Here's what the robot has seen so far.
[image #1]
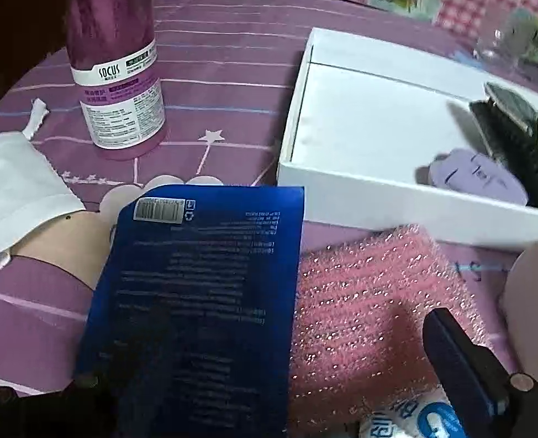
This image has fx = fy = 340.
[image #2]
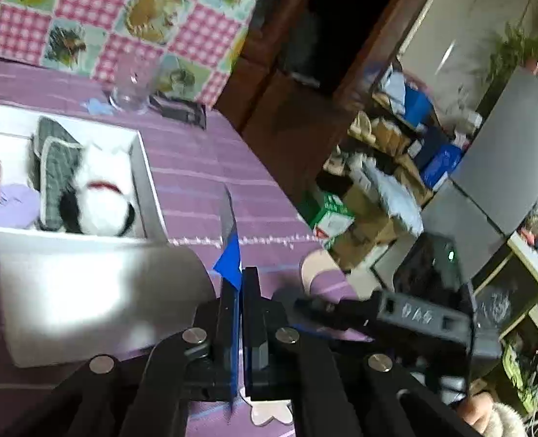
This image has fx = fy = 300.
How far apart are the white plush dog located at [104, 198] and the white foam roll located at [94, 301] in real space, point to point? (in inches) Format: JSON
{"estimate_in": 4.1}
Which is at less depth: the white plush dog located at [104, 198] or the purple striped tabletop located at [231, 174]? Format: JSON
{"estimate": "white plush dog"}
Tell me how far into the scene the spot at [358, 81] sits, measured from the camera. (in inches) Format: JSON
{"estimate_in": 23.6}
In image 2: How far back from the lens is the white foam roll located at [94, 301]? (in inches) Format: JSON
{"estimate_in": 5.7}
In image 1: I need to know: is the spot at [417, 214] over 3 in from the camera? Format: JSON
{"estimate": true}
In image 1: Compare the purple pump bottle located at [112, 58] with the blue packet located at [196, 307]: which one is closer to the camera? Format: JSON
{"estimate": "blue packet"}
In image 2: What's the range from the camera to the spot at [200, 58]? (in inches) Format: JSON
{"estimate_in": 22.0}
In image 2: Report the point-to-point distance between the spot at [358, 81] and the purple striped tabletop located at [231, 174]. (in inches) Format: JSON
{"estimate_in": 14.7}
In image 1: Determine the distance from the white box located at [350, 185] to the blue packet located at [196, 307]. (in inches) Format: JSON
{"estimate_in": 3.6}
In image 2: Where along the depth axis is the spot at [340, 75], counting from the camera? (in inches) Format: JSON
{"estimate_in": 29.2}
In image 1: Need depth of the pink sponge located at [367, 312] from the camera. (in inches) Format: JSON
{"estimate_in": 5.3}
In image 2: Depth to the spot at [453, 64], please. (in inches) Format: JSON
{"estimate_in": 57.3}
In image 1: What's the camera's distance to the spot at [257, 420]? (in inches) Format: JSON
{"estimate_in": 4.2}
